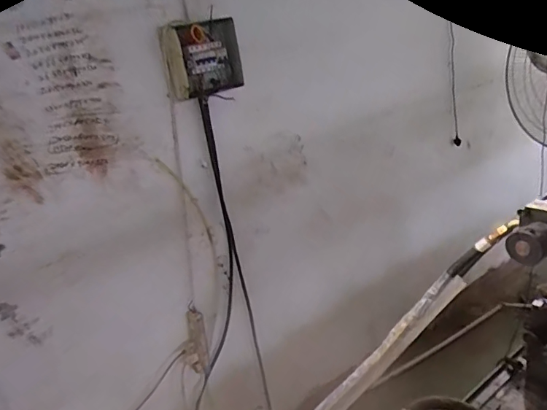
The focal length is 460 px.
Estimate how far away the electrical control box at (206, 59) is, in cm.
135.5
